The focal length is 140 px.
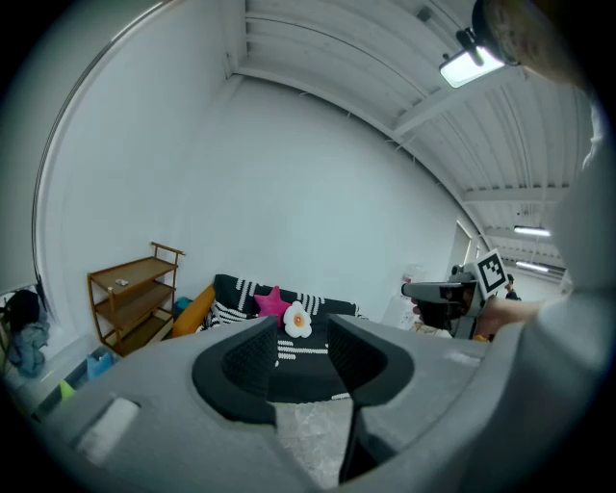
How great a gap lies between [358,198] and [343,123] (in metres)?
0.98

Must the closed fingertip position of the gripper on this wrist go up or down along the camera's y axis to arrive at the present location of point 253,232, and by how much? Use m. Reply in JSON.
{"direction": "up", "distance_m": 0.166}

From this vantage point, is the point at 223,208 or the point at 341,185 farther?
the point at 341,185

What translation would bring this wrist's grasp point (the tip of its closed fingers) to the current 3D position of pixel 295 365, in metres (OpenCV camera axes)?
(-0.088, 0.811, 0.751)

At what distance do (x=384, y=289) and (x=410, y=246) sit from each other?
760 mm

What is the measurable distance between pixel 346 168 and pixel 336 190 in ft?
1.01

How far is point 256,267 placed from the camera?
1363mm

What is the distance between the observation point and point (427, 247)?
2025 mm

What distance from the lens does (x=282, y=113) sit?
1260 millimetres

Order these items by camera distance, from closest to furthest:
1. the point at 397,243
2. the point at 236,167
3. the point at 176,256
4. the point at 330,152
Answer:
the point at 176,256 < the point at 236,167 < the point at 330,152 < the point at 397,243

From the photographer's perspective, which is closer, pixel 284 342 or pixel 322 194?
pixel 284 342

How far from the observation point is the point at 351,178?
5.073ft

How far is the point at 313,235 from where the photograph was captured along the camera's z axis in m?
1.49

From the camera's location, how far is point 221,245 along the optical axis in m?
1.26

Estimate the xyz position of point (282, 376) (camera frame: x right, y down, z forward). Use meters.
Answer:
(-0.157, 0.883, 0.764)

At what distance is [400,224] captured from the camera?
180.1cm

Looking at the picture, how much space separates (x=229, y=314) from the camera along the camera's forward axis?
44.76 inches

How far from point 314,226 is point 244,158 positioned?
96.9 centimetres

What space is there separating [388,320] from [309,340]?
4.457 ft

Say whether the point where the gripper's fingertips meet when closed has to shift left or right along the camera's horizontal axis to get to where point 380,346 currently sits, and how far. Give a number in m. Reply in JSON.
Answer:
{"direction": "right", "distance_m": 0.031}

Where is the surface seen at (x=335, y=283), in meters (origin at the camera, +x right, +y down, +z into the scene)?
(0.331, 0.445, 1.602)

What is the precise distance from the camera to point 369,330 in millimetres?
79

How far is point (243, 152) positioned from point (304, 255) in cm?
119.7

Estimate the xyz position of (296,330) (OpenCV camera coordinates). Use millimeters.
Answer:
(-83, 776, 1193)

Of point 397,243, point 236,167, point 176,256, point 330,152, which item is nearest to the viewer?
point 176,256

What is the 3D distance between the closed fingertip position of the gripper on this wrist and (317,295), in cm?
153.7

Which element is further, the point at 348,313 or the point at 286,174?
the point at 348,313
